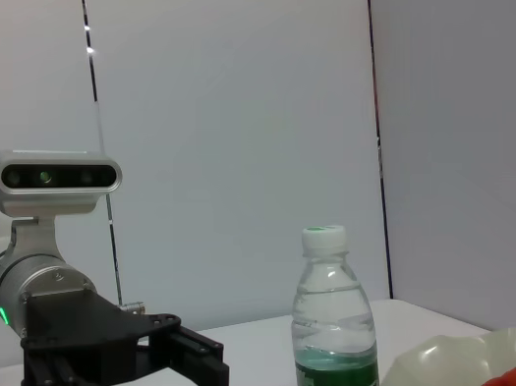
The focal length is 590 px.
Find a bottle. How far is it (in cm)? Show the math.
Pixel: (333, 333)
Edges: (293, 340), (375, 333)
Apparent span = sqrt((375 - 293)^2 + (340 - 333)^2) = 82 px
True span ≈ 5.8 cm
Distance = focal length * true span / apparent span = 590 * 5.8 / 82 = 41.7 cm
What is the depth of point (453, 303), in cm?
78.0
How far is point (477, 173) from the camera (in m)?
0.705
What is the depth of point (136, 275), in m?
0.832
